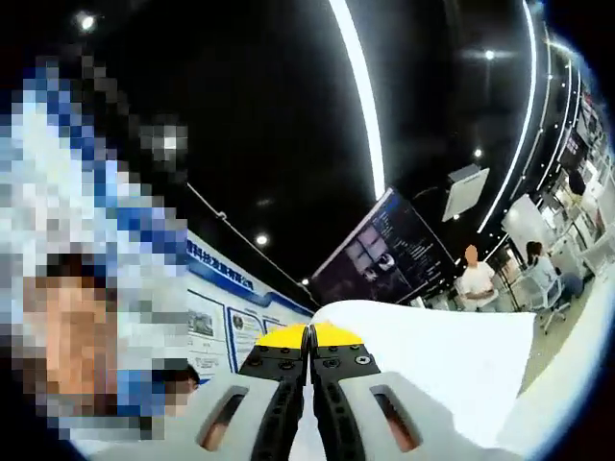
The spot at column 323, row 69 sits 1.38 metres from the camera.
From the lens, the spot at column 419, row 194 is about 2.82 metres away.
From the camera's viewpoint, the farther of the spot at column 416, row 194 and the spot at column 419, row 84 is the spot at column 416, row 194.
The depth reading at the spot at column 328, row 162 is 2.24 metres.
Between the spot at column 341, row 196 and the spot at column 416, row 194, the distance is 1.32 metres.
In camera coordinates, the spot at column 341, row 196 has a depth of 2.66 metres.
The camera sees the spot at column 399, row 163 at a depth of 2.43 metres.
